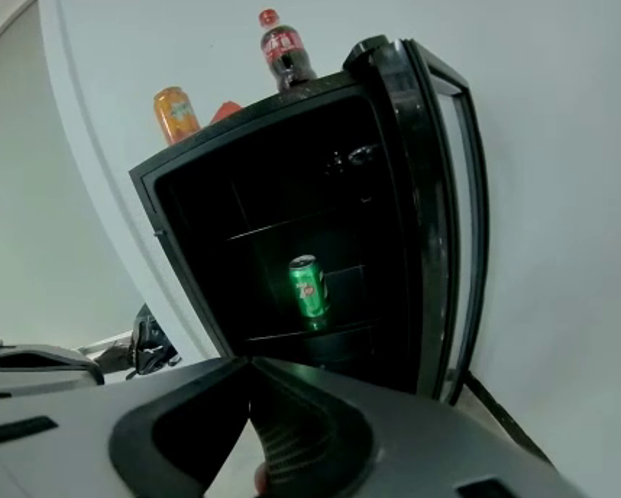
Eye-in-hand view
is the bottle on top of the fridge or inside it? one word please top
The open door at 426,203 — depth? Answer in centimetres. Say it as you would aloud. twenty-five centimetres
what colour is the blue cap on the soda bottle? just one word red
Estimate the depth separation of the spot at pixel 145,238 relative to the spot at pixel 332,164. Answer in centimetres. Say it as you would aloud. twenty-seven centimetres
What's the range from the camera to the spot at pixel 443,248? Answer in centimetres. Say it as you would aloud. twenty-five centimetres
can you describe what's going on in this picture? a small black fridge stands against a pale wall with its door open, and there's a green can on a shelf inside. an orange can, a bottle of dark soda with a red cap and a small red item sit on top of it. grey and black gripper jaws reach in from the bottom of the view.
